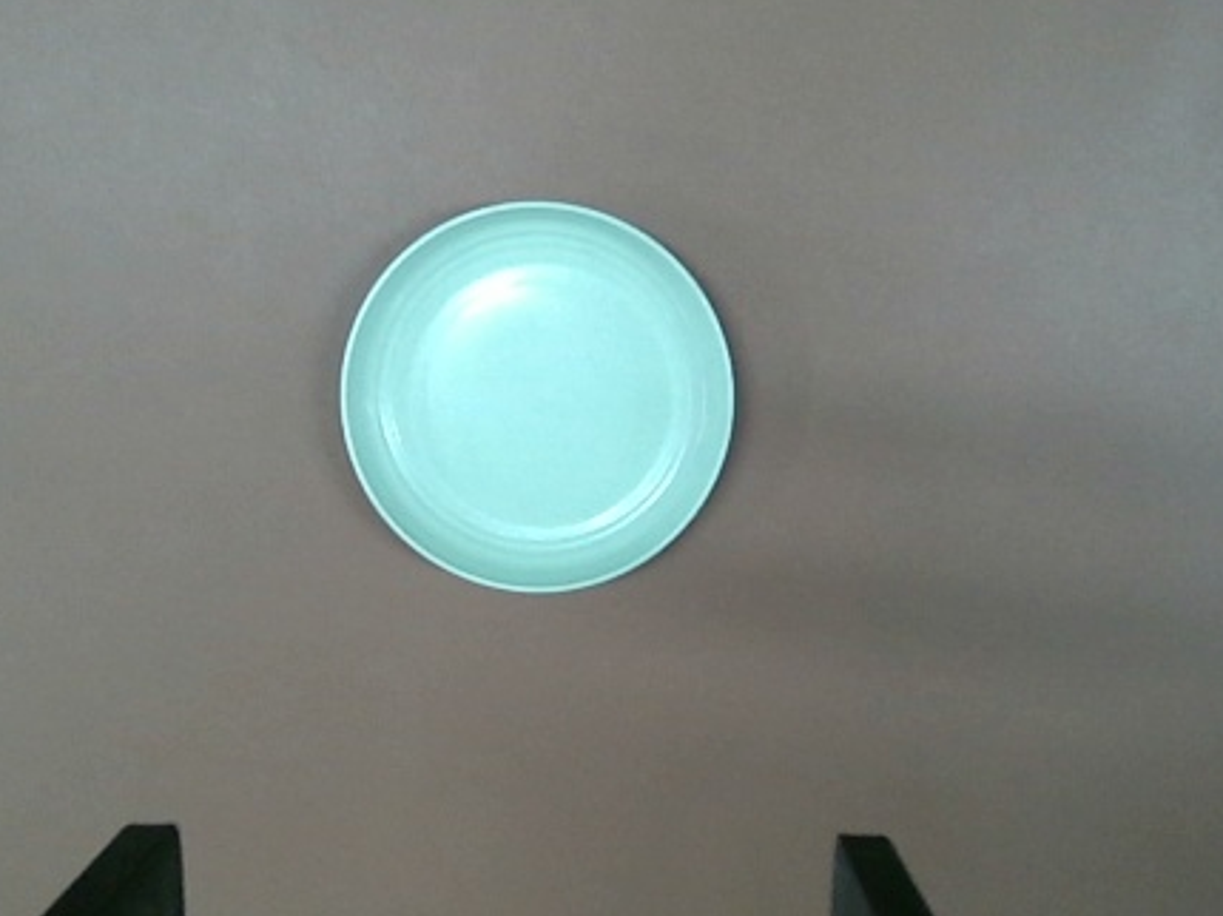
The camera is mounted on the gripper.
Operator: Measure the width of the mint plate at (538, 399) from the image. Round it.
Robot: Roughly 0.20 m.
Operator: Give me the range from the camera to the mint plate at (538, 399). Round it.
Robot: Roughly 0.58 m.
